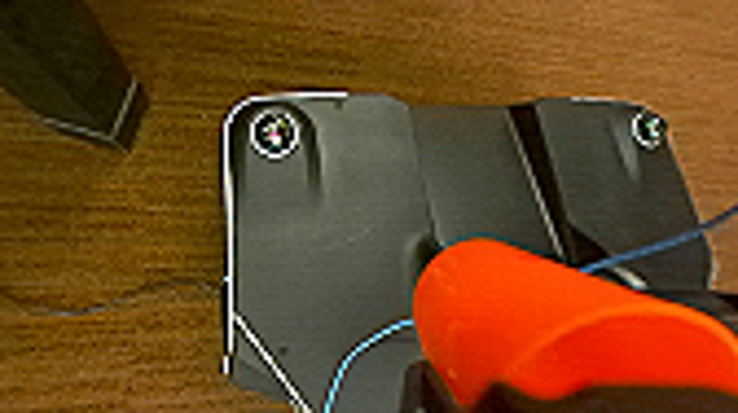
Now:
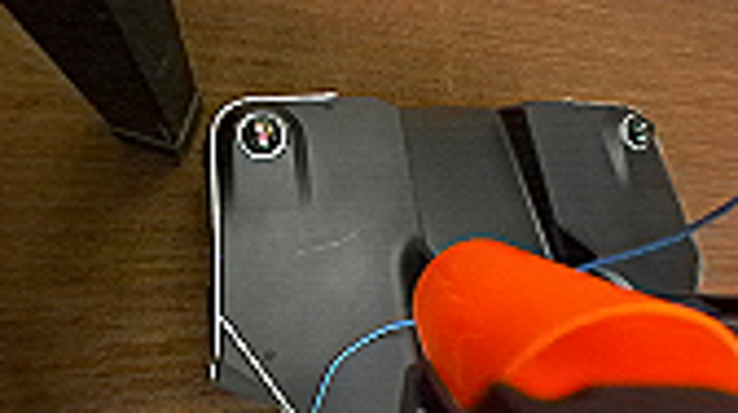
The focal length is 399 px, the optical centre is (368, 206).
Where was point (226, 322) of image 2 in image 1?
[239, 319]
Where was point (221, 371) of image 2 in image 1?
[234, 366]
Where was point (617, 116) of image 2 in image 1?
[629, 113]
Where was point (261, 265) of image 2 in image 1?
[274, 262]
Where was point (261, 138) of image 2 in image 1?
[274, 137]
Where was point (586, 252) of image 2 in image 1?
[596, 249]
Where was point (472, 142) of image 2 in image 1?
[482, 140]
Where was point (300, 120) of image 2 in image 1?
[313, 119]
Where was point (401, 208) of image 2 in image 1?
[412, 206]
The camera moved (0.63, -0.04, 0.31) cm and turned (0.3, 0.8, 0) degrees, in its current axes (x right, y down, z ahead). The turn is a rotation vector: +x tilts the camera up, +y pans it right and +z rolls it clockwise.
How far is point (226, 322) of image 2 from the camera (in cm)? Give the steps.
Same point in image 1: (239, 319)
Lens distortion: small
With the camera's turn undone = (239, 319) rotated by (-0.3, -0.8, 0) degrees = (233, 322)
Disparity in x = 233 - 226 = 7 px, too small to triangulate
Depth ≈ 39.2 cm
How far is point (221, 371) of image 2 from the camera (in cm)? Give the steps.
Same point in image 1: (234, 366)
Lens distortion: small
With the camera's turn undone = (234, 366) rotated by (-0.3, -0.8, 0) degrees = (227, 369)
Disparity in x = 227 - 221 = 6 px, too small to triangulate
Depth ≈ 39.3 cm
